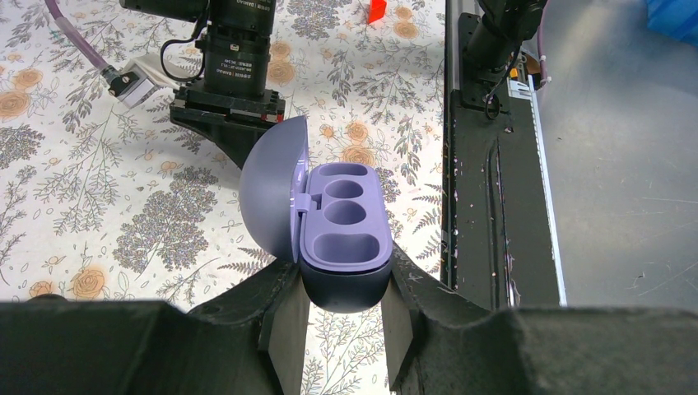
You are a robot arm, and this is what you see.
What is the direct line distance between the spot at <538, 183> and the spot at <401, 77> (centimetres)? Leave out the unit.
23.7
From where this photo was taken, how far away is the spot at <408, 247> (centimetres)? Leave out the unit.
39.7
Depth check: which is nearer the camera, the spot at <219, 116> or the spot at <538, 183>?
spot at <219, 116>
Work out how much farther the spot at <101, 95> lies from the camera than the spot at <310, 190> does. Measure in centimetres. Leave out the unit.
30.7
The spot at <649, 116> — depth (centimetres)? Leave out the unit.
54.1
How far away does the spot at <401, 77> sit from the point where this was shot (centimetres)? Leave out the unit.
51.0
